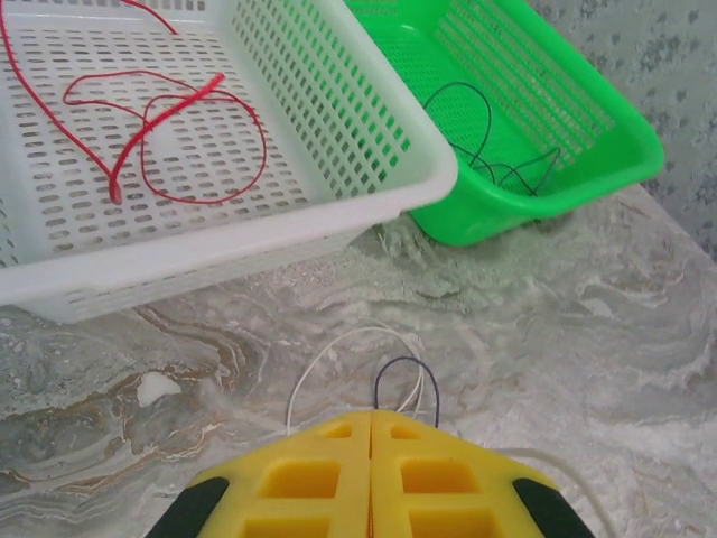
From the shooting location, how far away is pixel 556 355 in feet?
1.139

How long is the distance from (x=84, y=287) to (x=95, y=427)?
0.105 meters

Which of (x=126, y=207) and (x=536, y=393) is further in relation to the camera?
(x=536, y=393)

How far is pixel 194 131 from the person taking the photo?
0.339 m

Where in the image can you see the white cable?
(328, 348)

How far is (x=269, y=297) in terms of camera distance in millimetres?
291

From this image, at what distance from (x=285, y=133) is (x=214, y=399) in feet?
0.734

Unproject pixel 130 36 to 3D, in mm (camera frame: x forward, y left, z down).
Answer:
(374, 201, -200)

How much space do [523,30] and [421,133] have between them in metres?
0.291

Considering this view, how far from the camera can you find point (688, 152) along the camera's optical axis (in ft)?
1.817

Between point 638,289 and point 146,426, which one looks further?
point 638,289

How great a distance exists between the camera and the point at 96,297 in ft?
0.677

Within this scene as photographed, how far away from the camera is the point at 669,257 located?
1.565 feet

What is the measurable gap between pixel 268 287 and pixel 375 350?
8.4 centimetres

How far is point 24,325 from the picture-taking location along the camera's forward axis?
0.766 ft

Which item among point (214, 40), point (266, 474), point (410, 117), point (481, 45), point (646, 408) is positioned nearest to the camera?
point (266, 474)

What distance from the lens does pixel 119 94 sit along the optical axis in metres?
0.333

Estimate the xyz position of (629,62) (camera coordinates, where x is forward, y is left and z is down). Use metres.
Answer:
(0.576, -0.351, -0.275)
